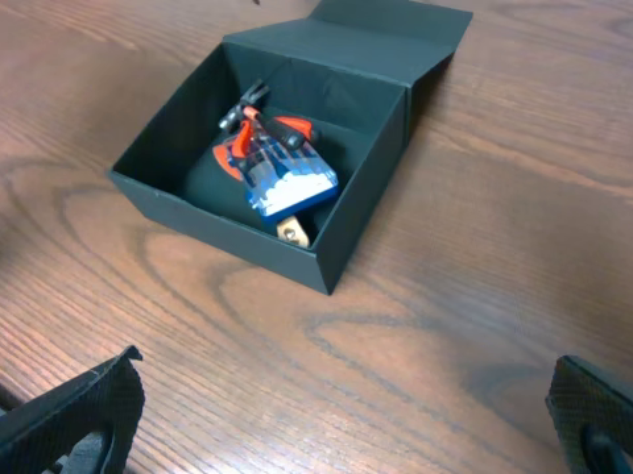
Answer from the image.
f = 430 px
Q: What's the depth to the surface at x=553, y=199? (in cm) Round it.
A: Around 38 cm
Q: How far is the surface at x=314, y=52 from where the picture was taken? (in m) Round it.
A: Around 0.42 m
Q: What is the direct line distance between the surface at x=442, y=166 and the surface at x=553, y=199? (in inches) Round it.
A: Around 4 in
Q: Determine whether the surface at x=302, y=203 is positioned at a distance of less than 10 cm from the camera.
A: No
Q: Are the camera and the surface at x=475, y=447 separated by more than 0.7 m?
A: No
